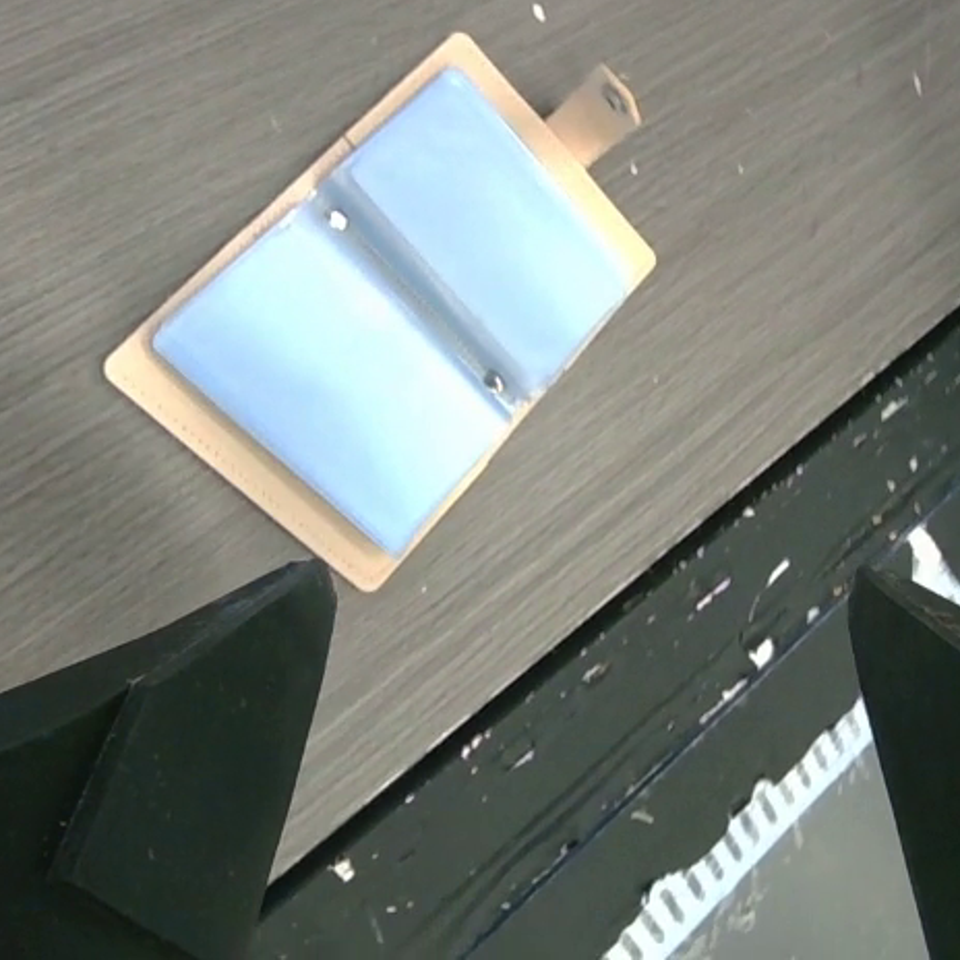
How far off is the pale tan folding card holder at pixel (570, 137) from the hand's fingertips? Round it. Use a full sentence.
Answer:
Measured from the fingertips, the pale tan folding card holder at pixel (570, 137) is 0.21 meters away.
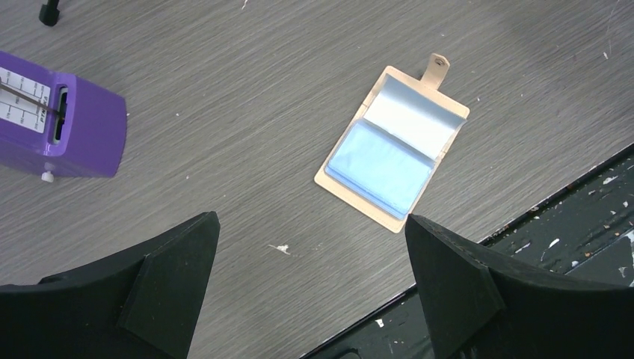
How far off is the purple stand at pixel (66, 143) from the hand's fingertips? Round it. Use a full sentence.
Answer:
Measured from the fingertips, the purple stand at pixel (66, 143) is 0.26 meters away.
